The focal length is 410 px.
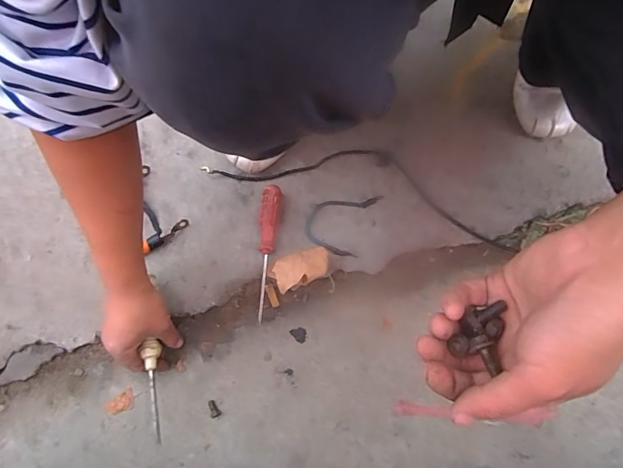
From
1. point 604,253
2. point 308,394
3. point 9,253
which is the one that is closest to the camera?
point 604,253

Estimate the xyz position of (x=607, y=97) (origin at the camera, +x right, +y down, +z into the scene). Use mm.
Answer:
(242, -111, 332)

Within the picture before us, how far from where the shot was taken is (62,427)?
51.6 centimetres

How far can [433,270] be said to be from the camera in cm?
55.2

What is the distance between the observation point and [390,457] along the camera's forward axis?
0.486 m

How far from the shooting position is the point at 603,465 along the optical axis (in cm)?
47.3

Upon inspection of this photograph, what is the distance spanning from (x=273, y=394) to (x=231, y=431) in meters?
0.067

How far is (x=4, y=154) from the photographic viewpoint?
0.604 meters

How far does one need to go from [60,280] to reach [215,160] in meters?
0.271

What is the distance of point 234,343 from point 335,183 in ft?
0.851

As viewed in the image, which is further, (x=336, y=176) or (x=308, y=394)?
(x=336, y=176)

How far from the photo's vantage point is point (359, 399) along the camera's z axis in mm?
511

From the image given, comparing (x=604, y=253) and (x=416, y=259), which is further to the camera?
(x=416, y=259)

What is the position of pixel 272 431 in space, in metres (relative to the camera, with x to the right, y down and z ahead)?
(-0.048, 0.243, 0.500)

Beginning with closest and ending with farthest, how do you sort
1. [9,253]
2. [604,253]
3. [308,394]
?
[604,253], [308,394], [9,253]

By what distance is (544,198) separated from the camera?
558mm

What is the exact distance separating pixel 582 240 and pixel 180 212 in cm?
49.2

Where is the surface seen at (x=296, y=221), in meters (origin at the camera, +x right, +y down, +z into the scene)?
(-0.021, -0.018, 0.567)

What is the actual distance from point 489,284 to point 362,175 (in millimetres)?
339

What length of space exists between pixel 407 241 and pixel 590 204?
25.9 centimetres

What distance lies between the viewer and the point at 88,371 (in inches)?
21.14

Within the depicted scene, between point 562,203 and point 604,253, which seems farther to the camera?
point 562,203

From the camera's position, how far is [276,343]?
536mm
